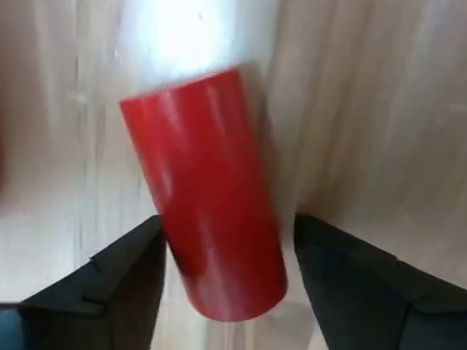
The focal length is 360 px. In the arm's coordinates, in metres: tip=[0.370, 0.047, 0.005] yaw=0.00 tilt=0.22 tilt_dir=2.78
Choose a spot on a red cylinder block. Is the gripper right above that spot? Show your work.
Red cylinder block: pixel (205, 188)
Spot straight below the gripper: (232, 231)
Gap right in the picture ≈ -0.004 m
Gap up in the picture ≈ 0.021 m
Picture right, in the arm's axes = (cos(yaw), sin(yaw)) = (cos(0.00), sin(0.00)) = (1.000, 0.000)
Picture up, in the arm's axes = (-sin(yaw), cos(yaw)) = (0.000, 1.000)
Move = gap right * picture right + gap up * picture up = -0.004 * (1.000, 0.000) + 0.021 * (0.000, 1.000) = (-0.004, 0.021) m
Target = tip + move = (0.370, 0.047) + (-0.004, 0.021) = (0.366, 0.068) m
Length of the move = sqrt((-0.004)^2 + 0.021^2) = 0.021 m
Lined up (within 0.02 m)? 0.021 >= 0.02, so no
